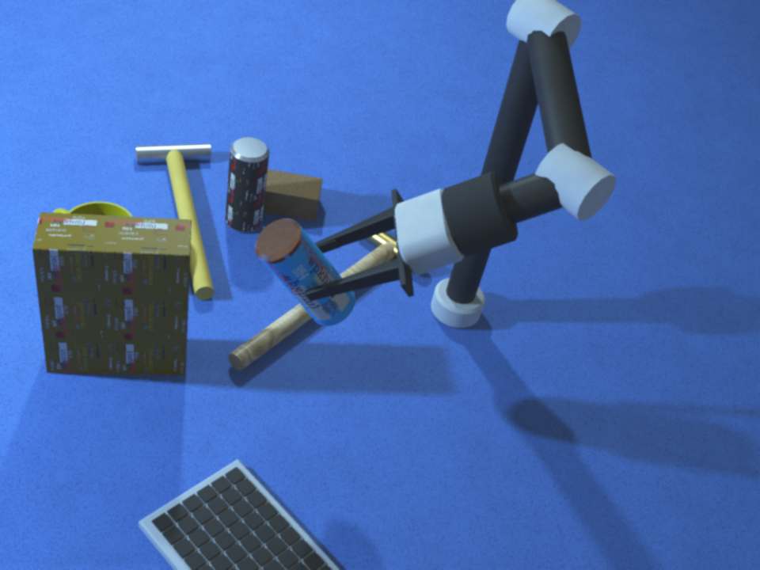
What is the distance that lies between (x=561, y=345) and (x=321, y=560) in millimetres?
484

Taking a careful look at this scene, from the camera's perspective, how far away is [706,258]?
1489 mm

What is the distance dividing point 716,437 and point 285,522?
0.581 metres

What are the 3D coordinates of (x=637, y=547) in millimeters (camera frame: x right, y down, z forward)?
(295, 301, 1085)

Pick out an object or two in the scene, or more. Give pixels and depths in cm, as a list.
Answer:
- can (302,269): 96.1 cm
- hammer (184,201): 134.0 cm

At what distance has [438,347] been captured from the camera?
125.7 cm

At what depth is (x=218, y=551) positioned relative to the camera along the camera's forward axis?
3.200 ft

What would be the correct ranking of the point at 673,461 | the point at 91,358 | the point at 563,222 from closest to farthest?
the point at 91,358 → the point at 673,461 → the point at 563,222

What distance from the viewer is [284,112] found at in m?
1.579

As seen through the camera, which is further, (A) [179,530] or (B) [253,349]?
(B) [253,349]

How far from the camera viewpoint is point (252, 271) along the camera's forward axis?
4.259 ft

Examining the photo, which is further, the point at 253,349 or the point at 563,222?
the point at 563,222

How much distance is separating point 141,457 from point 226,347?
7.54 inches

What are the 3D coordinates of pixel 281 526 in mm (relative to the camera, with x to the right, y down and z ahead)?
(-105, 257, 1009)

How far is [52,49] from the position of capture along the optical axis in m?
1.597

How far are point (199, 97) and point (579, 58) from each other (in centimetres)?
77.5

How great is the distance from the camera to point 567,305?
1.358m

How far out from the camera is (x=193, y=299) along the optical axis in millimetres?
1243
